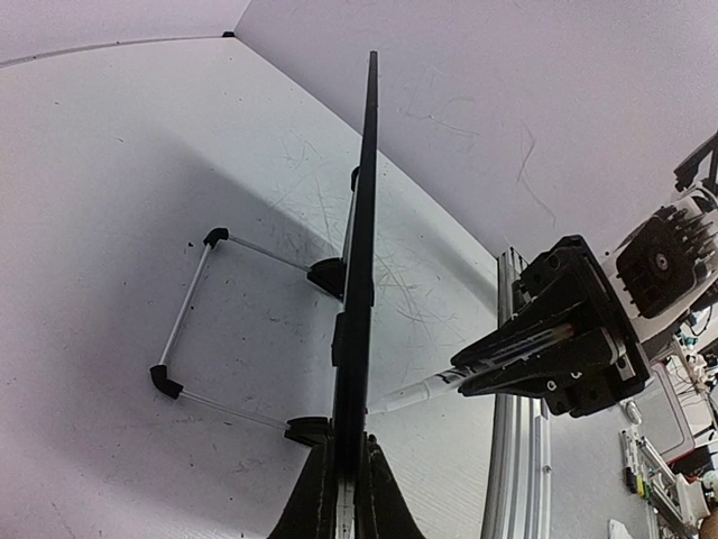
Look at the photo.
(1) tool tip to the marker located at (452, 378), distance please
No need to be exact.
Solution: Roughly 9 centimeters.
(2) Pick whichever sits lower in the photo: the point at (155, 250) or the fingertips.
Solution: The fingertips.
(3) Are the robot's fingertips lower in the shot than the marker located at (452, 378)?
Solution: Yes.
